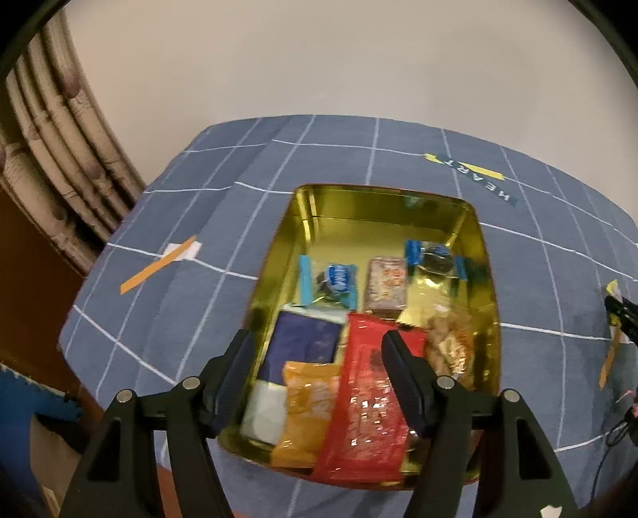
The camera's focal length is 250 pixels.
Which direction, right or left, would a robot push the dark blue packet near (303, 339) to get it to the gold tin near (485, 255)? right
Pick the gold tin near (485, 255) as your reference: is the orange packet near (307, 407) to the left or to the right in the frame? left
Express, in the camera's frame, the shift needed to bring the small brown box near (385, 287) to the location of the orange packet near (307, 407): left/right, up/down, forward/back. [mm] 60 to the left; 74 down; 50 back
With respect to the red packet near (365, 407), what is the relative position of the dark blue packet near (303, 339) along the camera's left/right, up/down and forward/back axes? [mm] 39 to the left; 27 up; 58 forward
